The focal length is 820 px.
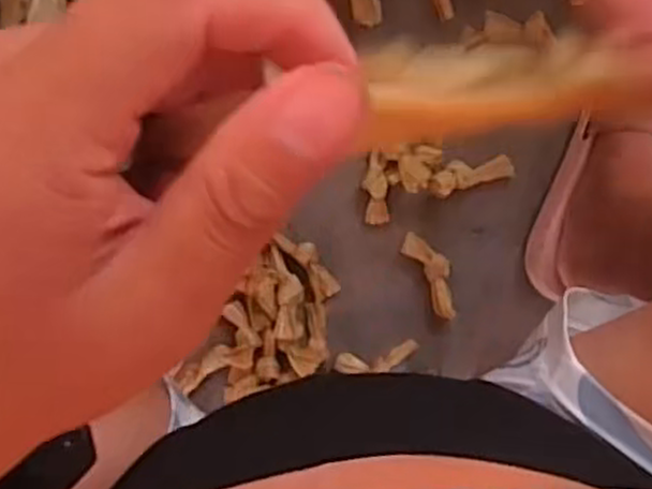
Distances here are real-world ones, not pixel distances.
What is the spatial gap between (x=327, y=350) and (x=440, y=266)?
0.123 metres

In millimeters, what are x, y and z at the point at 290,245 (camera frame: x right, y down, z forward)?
(-31, 0, 701)

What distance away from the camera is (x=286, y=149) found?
0.143 m

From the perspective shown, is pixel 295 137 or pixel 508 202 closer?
pixel 295 137

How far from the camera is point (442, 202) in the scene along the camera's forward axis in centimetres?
71.2

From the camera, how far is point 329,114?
0.142 metres

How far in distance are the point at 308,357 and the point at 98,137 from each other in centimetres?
58.6

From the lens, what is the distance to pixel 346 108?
14.2 cm

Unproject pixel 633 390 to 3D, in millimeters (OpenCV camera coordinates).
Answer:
(142, 68, 379)

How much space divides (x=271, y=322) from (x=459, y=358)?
171 millimetres

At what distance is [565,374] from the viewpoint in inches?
16.31

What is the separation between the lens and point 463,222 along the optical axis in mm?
716

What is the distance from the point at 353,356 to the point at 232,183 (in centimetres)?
59.0

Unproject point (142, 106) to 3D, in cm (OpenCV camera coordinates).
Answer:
(-3.2, -2.4, 14.1)

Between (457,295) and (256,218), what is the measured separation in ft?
1.959

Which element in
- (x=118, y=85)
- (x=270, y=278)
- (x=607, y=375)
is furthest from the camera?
(x=270, y=278)

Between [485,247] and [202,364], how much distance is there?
269 millimetres

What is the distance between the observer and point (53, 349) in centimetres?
15.8

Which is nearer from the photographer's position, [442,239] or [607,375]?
[607,375]

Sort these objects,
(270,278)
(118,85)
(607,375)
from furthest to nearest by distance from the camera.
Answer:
(270,278) > (607,375) > (118,85)

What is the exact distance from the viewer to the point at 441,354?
2.384 ft

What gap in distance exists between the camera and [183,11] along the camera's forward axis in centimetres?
13.4

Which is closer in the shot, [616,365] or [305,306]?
[616,365]
